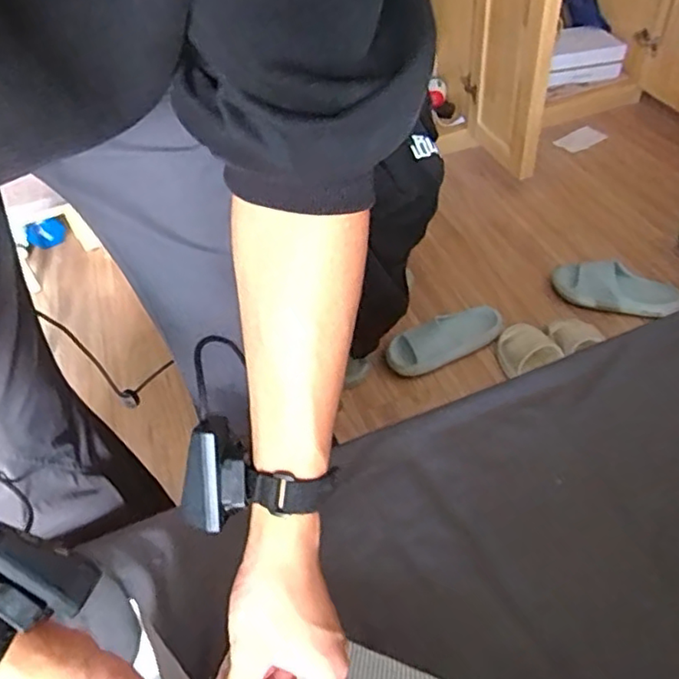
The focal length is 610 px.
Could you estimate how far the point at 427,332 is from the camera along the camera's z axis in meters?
1.29

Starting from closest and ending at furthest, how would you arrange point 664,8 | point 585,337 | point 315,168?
point 315,168 < point 585,337 < point 664,8

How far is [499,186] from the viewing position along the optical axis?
175.2 centimetres

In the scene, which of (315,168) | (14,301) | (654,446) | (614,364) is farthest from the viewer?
(614,364)

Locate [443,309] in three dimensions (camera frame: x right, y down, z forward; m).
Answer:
(0.237, -0.068, 1.386)

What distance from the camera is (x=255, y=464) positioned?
398mm

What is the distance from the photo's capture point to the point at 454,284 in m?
1.44

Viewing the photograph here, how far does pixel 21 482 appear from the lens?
594 millimetres

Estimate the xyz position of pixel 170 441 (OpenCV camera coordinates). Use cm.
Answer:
(-34.0, 20.5, 122.4)

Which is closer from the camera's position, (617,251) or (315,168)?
(315,168)

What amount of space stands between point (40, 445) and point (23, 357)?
0.10 meters

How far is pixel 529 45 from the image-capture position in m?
1.47

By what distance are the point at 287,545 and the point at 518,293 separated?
1140mm

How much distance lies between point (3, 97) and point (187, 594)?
49.2 centimetres

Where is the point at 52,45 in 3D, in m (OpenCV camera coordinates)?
(-0.120, -0.123, 0.252)

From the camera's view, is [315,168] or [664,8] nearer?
[315,168]

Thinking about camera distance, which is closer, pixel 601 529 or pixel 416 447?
pixel 601 529

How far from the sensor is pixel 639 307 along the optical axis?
129.3 cm

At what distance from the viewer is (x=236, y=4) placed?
24.9 centimetres

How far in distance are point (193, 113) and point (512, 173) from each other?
1.49 m

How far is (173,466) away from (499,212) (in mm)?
1070

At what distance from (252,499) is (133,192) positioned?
0.32 m

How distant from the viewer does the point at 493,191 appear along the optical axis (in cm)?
174.4
